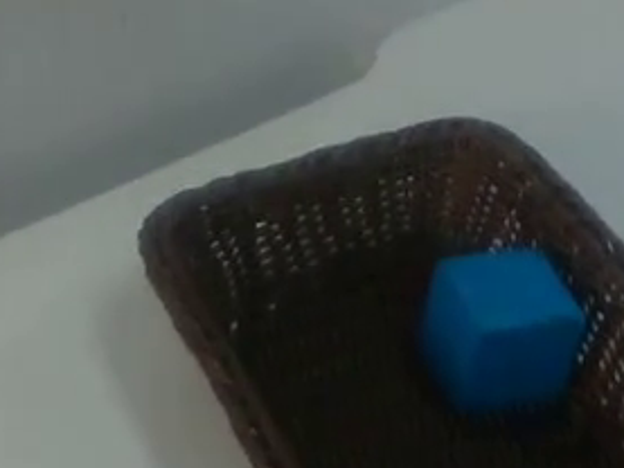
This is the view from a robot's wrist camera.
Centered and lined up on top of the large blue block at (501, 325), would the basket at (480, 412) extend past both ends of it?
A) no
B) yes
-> B) yes
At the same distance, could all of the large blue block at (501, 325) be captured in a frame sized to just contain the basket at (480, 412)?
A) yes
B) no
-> A) yes
